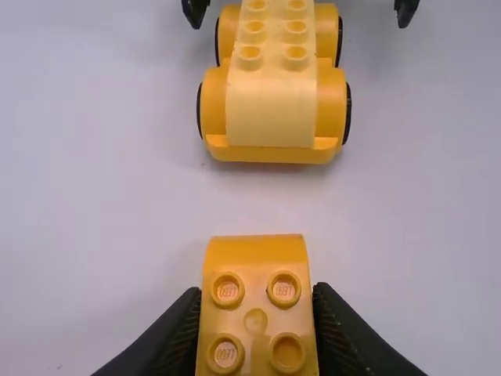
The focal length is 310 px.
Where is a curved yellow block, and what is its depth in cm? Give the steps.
Location: (254, 258)
Edges: (201, 305), (312, 305)
Apparent span = 312 − 201 = 111 px
Real span ≈ 3.1 cm
Depth = focal length × real span / apparent span = 310 × 3.1 / 111 = 8.7 cm
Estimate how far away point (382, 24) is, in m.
0.186
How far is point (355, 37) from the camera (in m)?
0.181
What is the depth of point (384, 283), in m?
0.108
